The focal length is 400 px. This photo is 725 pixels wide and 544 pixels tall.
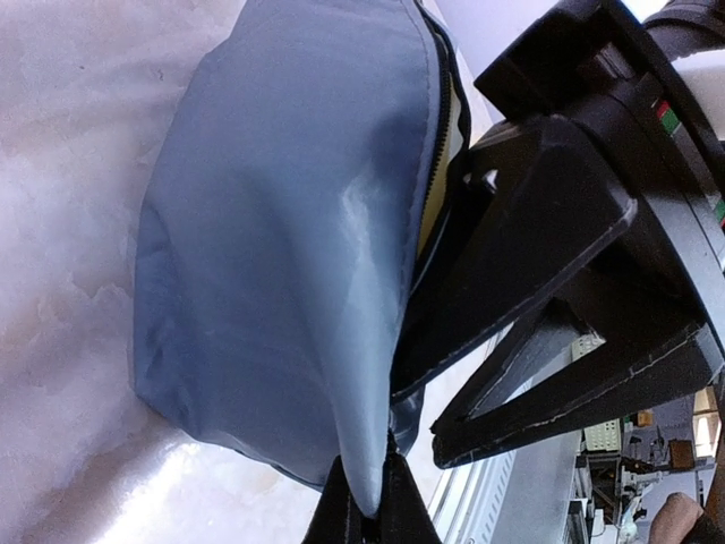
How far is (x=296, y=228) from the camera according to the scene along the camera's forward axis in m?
0.065

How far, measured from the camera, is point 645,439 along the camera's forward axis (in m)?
2.958

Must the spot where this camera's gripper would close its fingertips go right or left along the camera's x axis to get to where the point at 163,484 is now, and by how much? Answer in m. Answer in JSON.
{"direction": "left", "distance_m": 0.072}

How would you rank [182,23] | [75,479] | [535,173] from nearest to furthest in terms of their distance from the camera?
[535,173], [75,479], [182,23]

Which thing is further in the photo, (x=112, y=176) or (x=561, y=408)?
(x=112, y=176)

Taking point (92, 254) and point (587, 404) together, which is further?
point (92, 254)

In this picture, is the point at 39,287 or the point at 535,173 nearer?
the point at 535,173

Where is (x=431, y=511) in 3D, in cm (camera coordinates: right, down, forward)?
(4.8, 16.9, 24.6)

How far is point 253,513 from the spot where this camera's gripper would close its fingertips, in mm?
83

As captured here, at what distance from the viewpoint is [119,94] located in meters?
0.128

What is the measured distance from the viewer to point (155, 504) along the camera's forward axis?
0.111m

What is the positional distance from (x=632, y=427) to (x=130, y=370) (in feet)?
14.339

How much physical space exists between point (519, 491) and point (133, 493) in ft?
1.366

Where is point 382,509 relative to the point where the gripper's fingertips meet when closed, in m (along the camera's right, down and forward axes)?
(0.002, -0.004, -0.025)

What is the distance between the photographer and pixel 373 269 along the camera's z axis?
6.6cm

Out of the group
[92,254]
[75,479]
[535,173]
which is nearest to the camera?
[535,173]

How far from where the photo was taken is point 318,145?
65 millimetres

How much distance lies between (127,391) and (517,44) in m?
0.149

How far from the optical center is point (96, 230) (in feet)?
0.382

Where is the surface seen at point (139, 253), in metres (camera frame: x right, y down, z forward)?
(-0.080, -0.007, 0.128)

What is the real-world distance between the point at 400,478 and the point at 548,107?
0.086m

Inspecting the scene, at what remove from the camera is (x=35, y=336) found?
93 millimetres

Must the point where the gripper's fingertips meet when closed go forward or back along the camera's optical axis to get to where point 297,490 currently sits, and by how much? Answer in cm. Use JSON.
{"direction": "forward", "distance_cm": 6.9}

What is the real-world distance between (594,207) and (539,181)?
0.034 feet

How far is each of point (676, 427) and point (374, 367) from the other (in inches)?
173.26

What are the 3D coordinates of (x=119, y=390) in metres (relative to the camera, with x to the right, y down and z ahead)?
(-0.082, 0.039, 0.113)

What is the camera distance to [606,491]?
2474 millimetres
